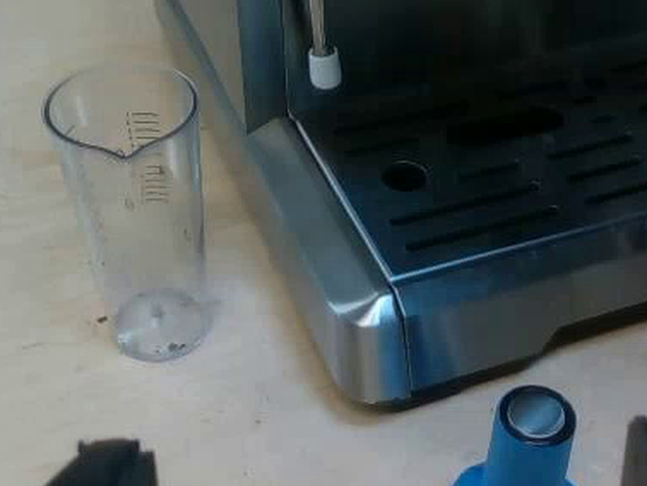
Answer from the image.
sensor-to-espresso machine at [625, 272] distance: 403mm
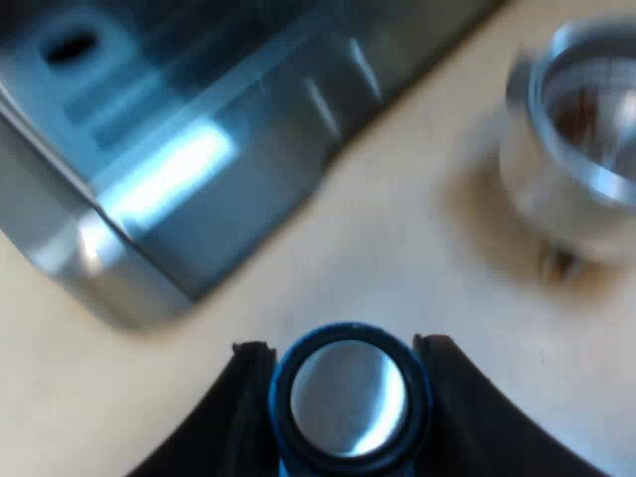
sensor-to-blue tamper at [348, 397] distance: 90mm
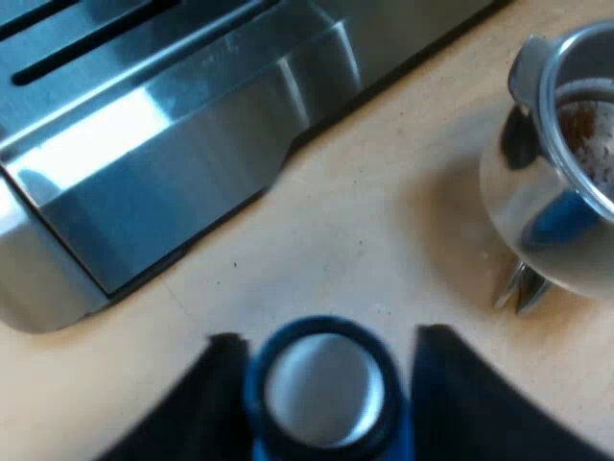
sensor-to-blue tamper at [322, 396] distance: 86mm
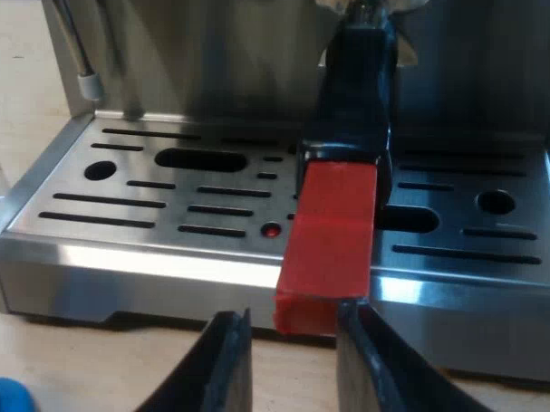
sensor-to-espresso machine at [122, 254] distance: 280mm
